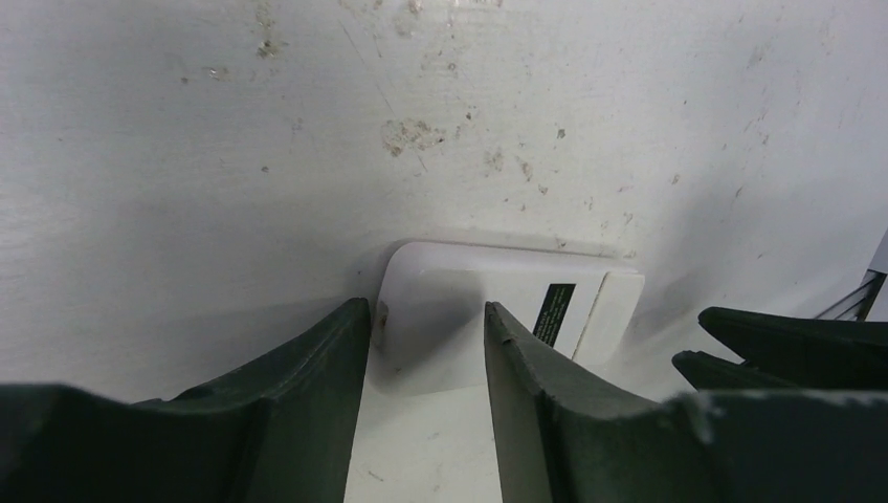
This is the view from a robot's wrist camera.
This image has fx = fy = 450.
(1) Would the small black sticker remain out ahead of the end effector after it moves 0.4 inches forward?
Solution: Yes
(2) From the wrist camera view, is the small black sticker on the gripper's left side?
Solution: No
